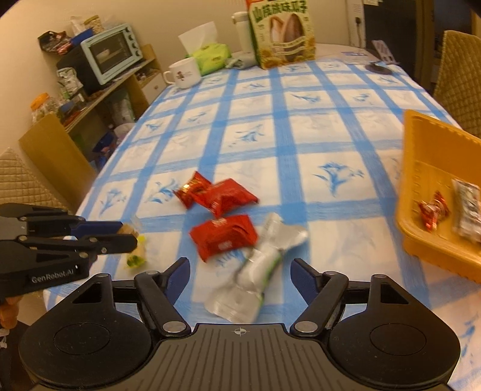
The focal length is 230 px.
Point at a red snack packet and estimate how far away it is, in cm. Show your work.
Location: (233, 232)
Edges: (196, 244), (253, 226)
Span in the image = sqrt((253 - 196)^2 + (244 - 226)^2) = 60 px
Physical span: about 6.4 cm
Distance = focal length * physical span / span in the image = 230 * 6.4 / 60 = 24.5 cm
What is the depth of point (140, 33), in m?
1.021
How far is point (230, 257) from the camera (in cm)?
23.3
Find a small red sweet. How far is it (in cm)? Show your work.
Location: (197, 183)
Edges: (180, 201), (204, 177)
Span in the image = sqrt((204 - 180)^2 + (201 - 177)^2) = 34 px
Physical span: about 4.3 cm
Distance = focal length * physical span / span in the image = 230 * 4.3 / 34 = 29.1 cm
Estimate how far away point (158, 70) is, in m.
1.225
